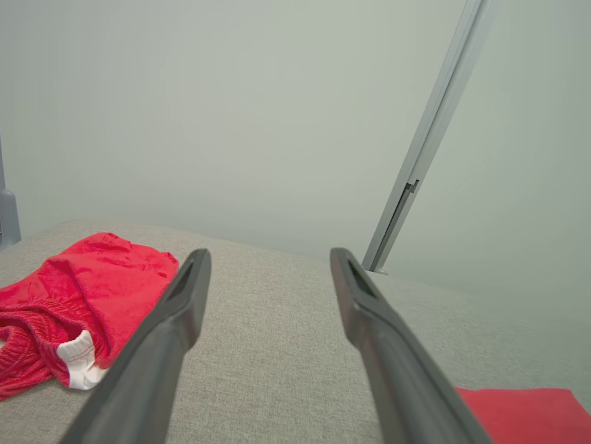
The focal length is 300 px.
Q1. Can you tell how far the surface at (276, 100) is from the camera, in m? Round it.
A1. 0.68 m

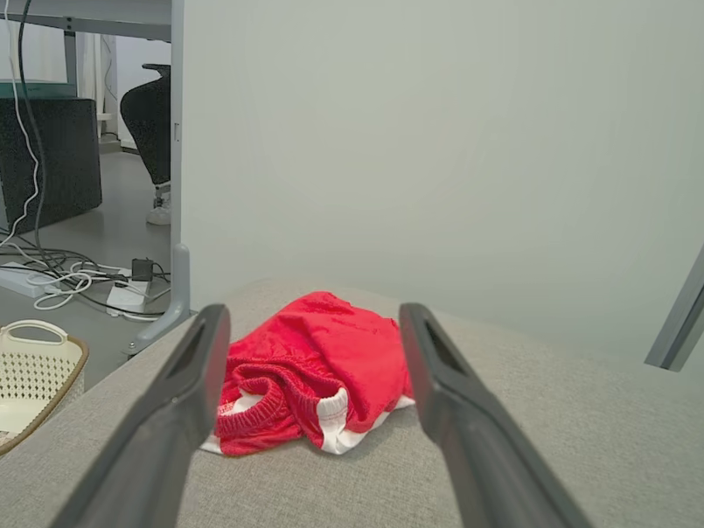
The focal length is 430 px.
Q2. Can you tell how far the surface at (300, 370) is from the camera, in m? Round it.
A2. 0.32 m

